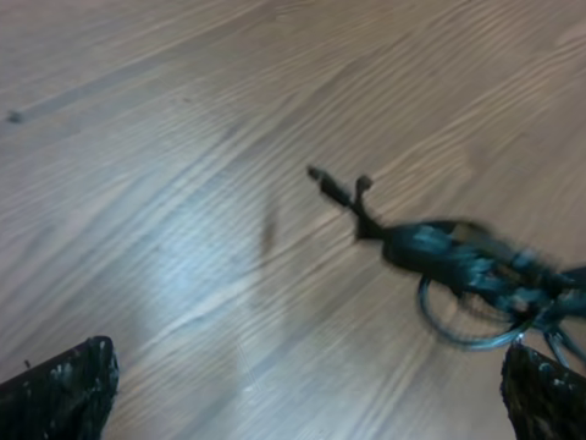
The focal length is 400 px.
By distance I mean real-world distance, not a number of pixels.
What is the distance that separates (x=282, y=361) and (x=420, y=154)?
276 millimetres

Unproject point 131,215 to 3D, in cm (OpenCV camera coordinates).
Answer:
(-13.6, -0.4, 34.2)

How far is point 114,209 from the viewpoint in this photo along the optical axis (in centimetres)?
33.9

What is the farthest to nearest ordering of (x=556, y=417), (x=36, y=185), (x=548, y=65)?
(x=548, y=65)
(x=36, y=185)
(x=556, y=417)

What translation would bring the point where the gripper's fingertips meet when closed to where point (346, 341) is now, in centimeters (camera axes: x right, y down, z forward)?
(4.7, 8.3, 28.3)

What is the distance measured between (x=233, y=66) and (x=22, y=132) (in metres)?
0.193

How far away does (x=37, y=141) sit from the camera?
33.2 cm

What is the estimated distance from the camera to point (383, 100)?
1.493ft

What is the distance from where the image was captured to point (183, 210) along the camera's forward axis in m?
0.356

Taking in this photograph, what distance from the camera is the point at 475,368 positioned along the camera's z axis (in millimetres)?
418

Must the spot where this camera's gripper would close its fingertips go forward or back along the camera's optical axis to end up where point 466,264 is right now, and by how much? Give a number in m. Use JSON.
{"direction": "forward", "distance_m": 0.082}

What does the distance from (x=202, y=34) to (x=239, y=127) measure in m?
0.102

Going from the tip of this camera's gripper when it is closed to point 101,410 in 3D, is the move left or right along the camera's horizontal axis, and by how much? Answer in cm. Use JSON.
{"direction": "left", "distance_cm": 4.8}

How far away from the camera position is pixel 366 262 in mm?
402

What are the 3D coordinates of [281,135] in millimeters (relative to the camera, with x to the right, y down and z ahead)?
(-11, -86, 403)

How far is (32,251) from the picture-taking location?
31.4 centimetres

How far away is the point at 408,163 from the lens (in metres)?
0.447

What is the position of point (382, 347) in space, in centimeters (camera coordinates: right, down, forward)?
(8.9, 12.6, 38.8)

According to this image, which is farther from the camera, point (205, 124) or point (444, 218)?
point (444, 218)

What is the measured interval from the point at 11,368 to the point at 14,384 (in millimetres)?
281

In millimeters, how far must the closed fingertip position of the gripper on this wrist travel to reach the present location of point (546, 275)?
139

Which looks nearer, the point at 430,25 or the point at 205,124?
the point at 205,124

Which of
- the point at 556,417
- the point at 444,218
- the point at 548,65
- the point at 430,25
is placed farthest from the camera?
the point at 548,65

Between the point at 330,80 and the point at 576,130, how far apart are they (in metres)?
0.400

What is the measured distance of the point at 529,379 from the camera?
0.082m

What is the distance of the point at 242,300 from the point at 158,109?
18.9 cm

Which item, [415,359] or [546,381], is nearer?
[546,381]
